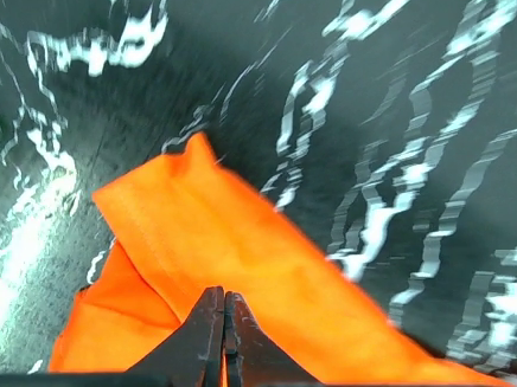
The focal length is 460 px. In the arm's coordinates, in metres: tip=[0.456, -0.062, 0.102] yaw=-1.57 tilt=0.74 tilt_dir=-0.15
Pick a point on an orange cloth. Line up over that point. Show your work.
Orange cloth: at (195, 229)
Where the gripper would land: (206, 264)
Offset right in the picture ≈ -0.005 m
Offset up in the picture ≈ 0.016 m
Picture right, in the arm's axes = (cos(yaw), sin(yaw)) = (cos(-1.57), sin(-1.57)) = (0.001, -1.000)
Picture up, in the arm's axes = (-sin(yaw), cos(yaw)) = (1.000, 0.001)
Move = offset right · picture right + offset up · picture up = -0.005 · (0.001, -1.000) + 0.016 · (1.000, 0.001) = (0.016, 0.005) m
Target = tip + move = (0.456, -0.062) + (0.016, 0.005) = (0.472, -0.057) m
Distance to move = √(0.016² + 0.005²) = 0.017 m
Lined up before moving (within 0.02 m)? 0.017 < 0.02, so yes
